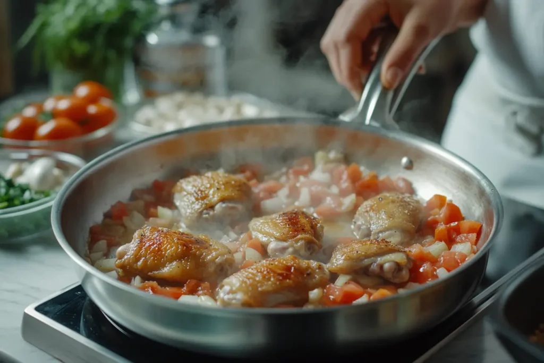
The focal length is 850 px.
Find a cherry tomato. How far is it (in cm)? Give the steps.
Position in the image: (58, 129)
Endpoints: (34, 133), (81, 127)
Size in pixels = √((81 − 34)² + (133 − 127)²) = 47 px
Real size ≈ 4.1 cm
Depth = focal length × real size / size in pixels = 850 × 4.1 / 47 = 74.1 cm
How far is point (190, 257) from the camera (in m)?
0.499
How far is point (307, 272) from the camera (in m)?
0.483
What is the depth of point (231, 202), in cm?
57.7
